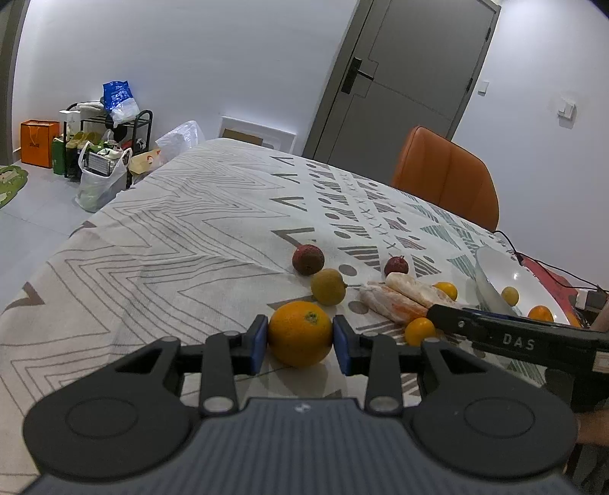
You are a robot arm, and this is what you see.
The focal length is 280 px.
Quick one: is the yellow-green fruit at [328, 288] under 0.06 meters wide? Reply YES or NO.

YES

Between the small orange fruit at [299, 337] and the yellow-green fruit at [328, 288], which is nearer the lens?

small orange fruit

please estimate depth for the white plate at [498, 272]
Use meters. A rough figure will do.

0.35

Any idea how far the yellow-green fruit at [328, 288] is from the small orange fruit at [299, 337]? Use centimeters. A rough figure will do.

8

